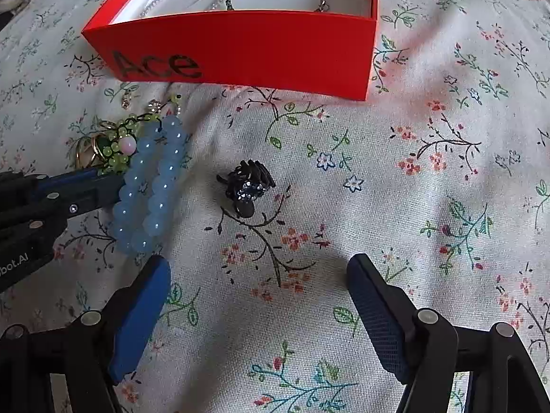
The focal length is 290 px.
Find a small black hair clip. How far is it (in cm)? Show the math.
Location: (247, 183)
Endpoints: (228, 199), (270, 174)
Span in pixels = sqrt((270 - 228)^2 + (199 - 174)^2) = 49 px
Actual span ≈ 2.2 cm
Depth = focal length * actual span / span in pixels = 290 * 2.2 / 49 = 13.0 cm
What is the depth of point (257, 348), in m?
0.11
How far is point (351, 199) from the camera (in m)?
0.13
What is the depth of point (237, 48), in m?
0.14
